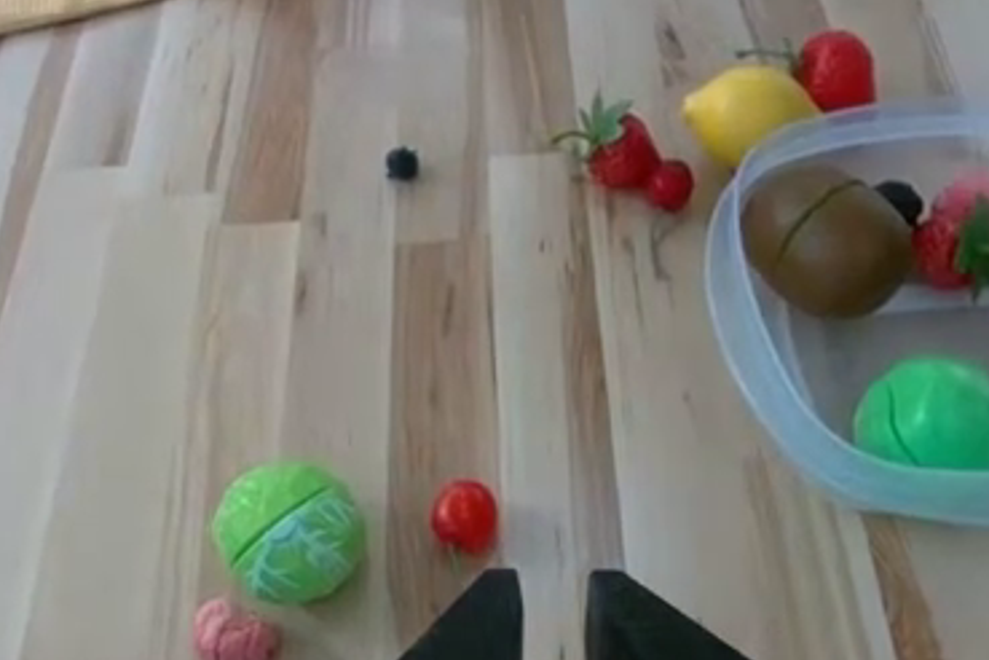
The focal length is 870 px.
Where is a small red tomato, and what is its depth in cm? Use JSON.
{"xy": [462, 519], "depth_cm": 31.1}
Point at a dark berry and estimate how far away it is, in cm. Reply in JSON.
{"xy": [403, 165], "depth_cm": 39.7}
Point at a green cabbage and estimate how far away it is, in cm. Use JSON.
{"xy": [285, 532], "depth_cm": 29.1}
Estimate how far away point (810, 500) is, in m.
0.32
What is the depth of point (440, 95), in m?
0.42
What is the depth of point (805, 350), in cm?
34.6
